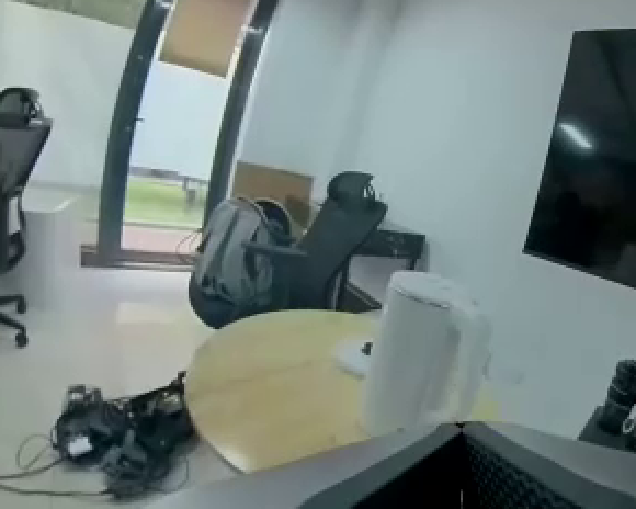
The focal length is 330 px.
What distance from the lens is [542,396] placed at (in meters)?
1.073

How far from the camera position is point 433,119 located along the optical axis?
175.7cm

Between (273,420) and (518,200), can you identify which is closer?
(273,420)

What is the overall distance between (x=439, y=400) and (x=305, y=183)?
92.79 inches

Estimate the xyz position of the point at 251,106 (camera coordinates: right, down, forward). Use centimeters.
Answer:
(-54.5, -108.6, 248.1)

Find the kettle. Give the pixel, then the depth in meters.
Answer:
[424,352], 0.398 meters

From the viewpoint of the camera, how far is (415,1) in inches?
78.88

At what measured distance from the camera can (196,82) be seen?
8.139ft

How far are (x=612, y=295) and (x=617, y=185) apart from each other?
0.546m

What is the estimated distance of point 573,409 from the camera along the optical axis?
0.948 m

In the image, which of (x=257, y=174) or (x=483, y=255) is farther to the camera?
(x=257, y=174)

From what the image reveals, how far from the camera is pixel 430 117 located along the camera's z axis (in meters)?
1.770

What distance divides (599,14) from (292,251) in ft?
5.273

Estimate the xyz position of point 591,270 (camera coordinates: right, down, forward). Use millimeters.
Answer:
(648, 47, 615)

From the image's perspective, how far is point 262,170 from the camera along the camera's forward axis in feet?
8.281

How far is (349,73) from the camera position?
236.4cm

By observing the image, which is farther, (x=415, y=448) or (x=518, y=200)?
(x=518, y=200)

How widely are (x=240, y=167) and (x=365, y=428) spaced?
230.6 centimetres
